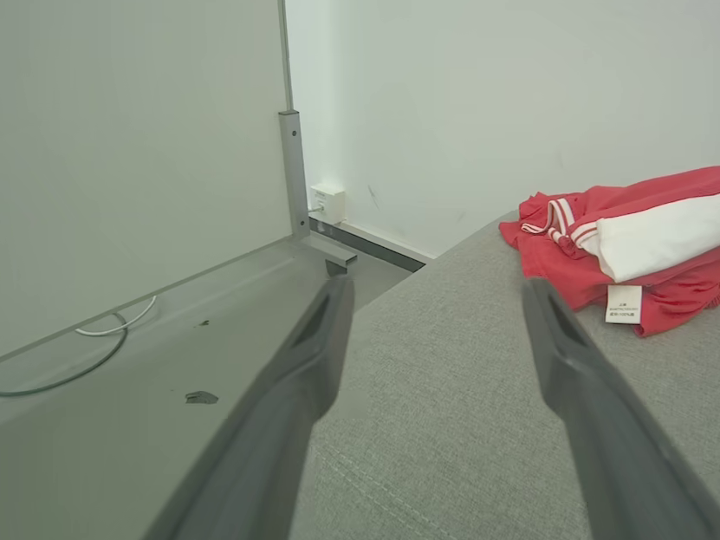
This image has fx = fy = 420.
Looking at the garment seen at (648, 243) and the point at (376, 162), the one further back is the point at (376, 162).
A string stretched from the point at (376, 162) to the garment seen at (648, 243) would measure 817 mm.
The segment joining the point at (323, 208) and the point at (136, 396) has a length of 640 mm.
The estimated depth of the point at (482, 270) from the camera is 431 mm.
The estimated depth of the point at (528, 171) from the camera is 792 mm.
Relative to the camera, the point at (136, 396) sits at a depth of 799 mm.
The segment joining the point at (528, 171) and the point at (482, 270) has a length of 458 mm.
